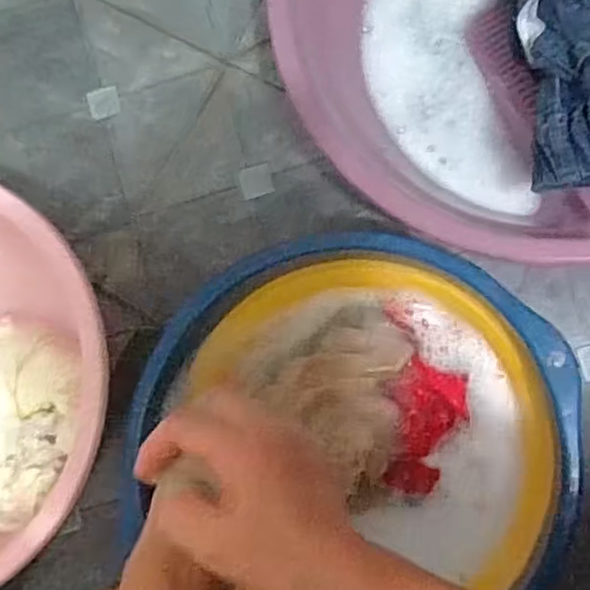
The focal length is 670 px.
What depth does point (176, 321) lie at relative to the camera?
0.575 metres

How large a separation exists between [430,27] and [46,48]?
0.444 metres

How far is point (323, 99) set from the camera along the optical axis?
1.910 ft

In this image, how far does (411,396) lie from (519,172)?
237 millimetres

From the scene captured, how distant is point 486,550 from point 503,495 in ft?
0.157

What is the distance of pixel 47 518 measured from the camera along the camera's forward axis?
0.558 meters

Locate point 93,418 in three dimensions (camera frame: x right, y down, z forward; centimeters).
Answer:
(-15.2, 9.7, 56.0)

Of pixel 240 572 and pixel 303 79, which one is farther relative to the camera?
pixel 303 79

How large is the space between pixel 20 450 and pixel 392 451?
32.0cm

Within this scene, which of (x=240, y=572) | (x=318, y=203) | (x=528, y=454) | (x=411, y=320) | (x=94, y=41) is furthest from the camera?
(x=94, y=41)

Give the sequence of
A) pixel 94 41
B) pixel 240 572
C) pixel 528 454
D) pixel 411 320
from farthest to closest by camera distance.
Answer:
pixel 94 41 → pixel 411 320 → pixel 528 454 → pixel 240 572

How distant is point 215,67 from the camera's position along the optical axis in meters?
0.768

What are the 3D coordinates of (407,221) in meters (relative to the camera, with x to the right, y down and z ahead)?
(0.095, -0.061, 0.544)

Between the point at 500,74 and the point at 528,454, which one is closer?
the point at 528,454

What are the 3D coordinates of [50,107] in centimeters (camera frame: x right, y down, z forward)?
(-26.5, -21.0, 80.6)

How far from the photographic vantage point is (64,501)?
1.821 feet

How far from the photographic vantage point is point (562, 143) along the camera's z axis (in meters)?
0.482

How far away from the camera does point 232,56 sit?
76.3 cm

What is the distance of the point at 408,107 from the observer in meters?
0.650

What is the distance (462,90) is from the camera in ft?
2.101

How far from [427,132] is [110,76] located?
380 mm

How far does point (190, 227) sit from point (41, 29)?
0.301 meters
